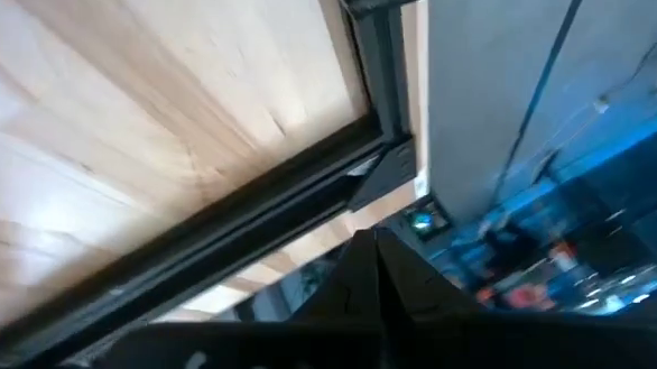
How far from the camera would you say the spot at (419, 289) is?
approximately 7 cm
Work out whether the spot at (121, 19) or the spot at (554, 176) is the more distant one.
the spot at (554, 176)
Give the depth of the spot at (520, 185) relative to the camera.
approximately 233 cm
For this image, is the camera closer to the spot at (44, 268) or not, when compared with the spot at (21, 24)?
no
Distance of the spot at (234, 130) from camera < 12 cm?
no
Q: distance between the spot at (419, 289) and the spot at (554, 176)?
approximately 279 cm
